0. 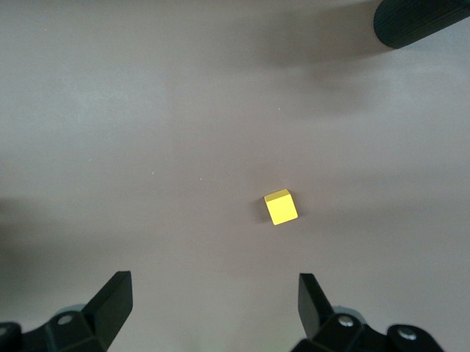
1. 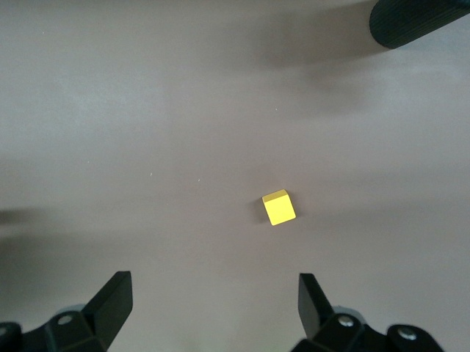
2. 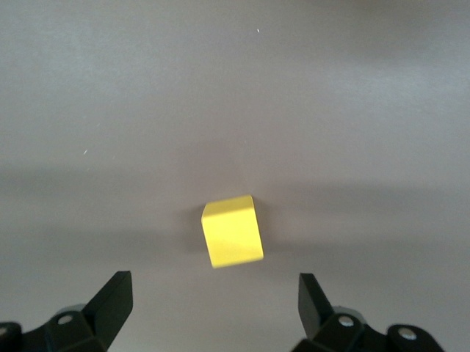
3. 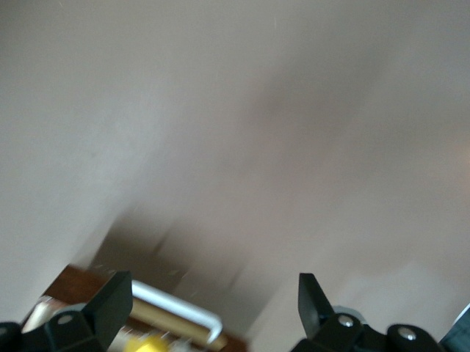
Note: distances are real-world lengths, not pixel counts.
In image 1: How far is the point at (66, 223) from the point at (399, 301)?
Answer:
74.5 cm.
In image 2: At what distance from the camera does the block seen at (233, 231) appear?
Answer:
26.0 cm.
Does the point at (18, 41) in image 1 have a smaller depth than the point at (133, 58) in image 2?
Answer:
No.
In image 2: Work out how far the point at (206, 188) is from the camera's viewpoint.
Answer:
29.6 cm.
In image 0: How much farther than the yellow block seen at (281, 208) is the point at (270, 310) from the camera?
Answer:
8.6 cm.
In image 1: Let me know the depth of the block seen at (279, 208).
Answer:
54.7 cm.
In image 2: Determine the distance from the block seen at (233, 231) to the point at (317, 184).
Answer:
10.3 cm.
